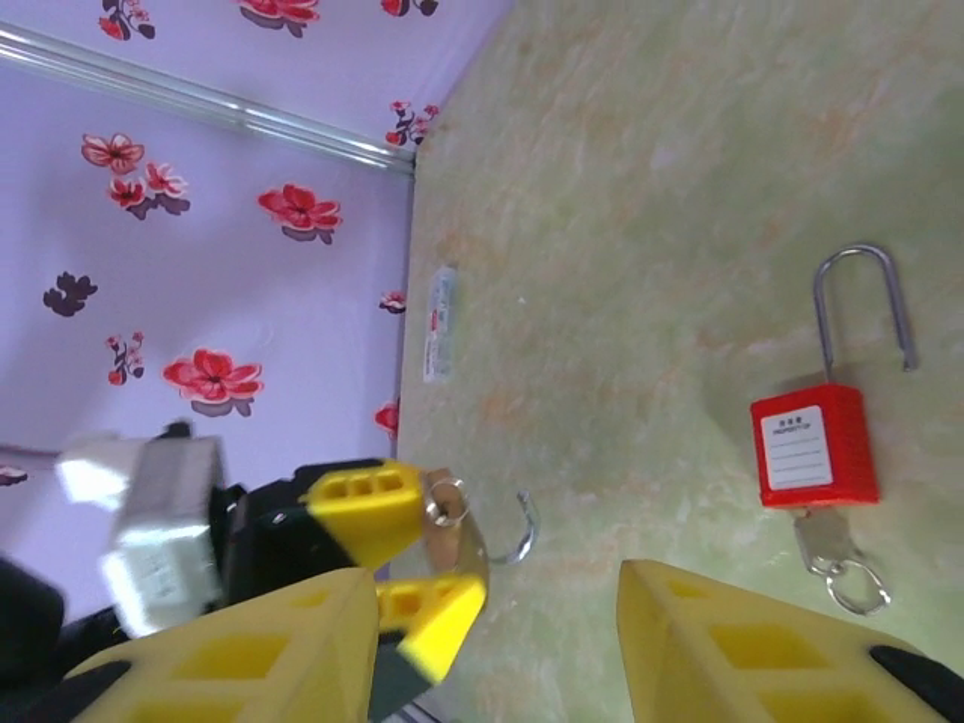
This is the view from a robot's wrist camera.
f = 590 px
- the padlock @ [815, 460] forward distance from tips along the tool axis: 11.8 cm
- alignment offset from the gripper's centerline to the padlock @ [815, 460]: Right: 12.5 cm; down: 5.6 cm
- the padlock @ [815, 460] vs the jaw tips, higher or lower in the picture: Higher
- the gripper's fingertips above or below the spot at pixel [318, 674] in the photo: Above
